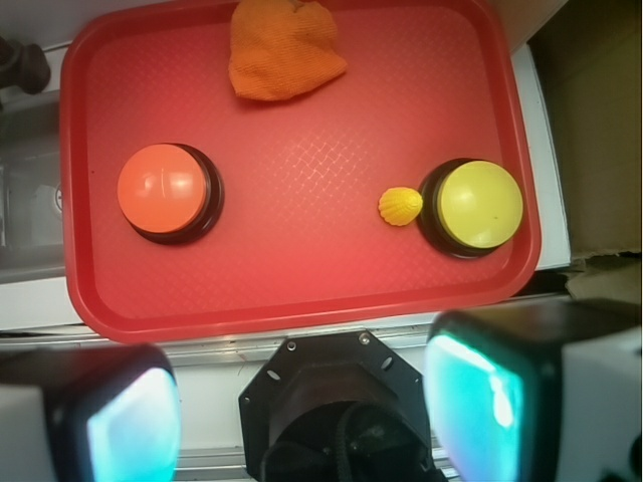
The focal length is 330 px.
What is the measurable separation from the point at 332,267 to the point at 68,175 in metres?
0.249

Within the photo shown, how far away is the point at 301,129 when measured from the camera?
298 mm

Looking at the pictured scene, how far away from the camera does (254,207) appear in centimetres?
29.4

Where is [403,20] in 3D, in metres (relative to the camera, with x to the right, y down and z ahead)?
(0.094, -0.217, 0.305)

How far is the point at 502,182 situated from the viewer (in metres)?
0.261

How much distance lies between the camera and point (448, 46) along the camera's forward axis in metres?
0.305

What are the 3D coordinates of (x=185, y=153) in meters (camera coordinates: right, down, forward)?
(-0.097, -0.075, 0.266)

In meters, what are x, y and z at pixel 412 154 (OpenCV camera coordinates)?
(0.097, -0.083, 0.297)

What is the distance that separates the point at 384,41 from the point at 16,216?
15.62 inches

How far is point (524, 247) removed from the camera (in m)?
0.285

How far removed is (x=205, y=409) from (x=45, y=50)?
0.393m

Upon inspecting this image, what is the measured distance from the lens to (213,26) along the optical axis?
304mm

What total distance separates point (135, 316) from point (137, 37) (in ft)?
0.872

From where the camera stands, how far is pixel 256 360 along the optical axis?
11.37 inches

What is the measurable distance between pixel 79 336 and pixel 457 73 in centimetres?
43.5

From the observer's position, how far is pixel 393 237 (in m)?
0.294

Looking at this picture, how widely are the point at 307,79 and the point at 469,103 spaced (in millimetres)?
153

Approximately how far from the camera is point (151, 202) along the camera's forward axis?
0.852 feet
